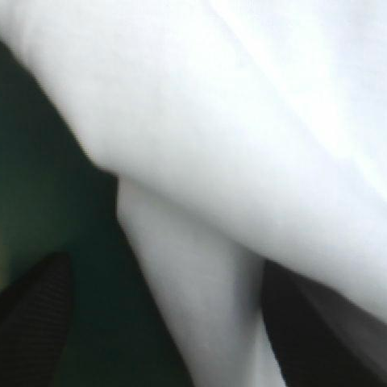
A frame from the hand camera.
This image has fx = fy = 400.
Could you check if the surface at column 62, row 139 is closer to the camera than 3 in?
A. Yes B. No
B
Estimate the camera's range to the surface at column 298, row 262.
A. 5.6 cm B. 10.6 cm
B
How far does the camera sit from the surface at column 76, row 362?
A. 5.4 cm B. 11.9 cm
B
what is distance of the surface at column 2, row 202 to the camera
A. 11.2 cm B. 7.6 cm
A
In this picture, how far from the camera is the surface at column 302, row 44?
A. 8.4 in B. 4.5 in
B
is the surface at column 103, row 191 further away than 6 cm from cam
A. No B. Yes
B
